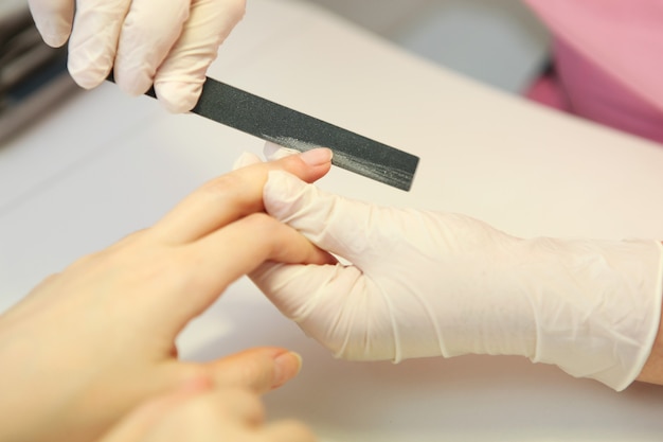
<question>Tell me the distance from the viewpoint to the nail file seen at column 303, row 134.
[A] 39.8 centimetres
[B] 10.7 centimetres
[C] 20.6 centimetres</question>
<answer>A</answer>
